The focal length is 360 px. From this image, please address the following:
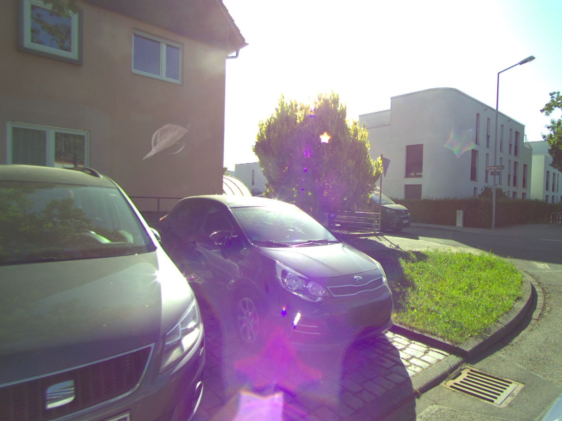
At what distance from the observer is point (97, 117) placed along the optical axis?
10.2 m

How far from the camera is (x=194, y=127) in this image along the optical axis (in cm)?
1203

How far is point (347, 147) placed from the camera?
12.7m

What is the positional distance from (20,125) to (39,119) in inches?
17.0

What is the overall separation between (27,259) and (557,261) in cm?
1102

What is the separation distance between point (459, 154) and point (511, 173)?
445 inches

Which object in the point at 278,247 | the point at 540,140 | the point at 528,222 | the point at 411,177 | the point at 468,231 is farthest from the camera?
the point at 540,140

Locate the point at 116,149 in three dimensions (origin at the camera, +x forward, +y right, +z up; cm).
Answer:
(1055, -478, 170)

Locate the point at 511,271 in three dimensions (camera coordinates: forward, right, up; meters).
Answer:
(6.81, 4.54, -1.17)

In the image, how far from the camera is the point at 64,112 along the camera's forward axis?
9.71m

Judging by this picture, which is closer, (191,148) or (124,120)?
(124,120)

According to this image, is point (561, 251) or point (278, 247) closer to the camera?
point (278, 247)

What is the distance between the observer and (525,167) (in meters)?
34.6

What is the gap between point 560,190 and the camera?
4386 cm

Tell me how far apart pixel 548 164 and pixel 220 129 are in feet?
141

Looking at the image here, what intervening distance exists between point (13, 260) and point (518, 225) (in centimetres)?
2297

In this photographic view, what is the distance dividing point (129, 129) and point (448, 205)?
17.6m

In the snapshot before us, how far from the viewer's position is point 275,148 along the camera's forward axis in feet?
37.1

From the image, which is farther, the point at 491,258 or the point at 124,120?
the point at 124,120

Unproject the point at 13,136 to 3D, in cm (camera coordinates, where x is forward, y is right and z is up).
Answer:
(923, -670, 179)

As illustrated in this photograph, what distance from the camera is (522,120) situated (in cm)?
3338

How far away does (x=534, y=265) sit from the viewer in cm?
839

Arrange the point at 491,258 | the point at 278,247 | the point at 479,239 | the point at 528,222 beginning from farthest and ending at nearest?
1. the point at 528,222
2. the point at 479,239
3. the point at 491,258
4. the point at 278,247
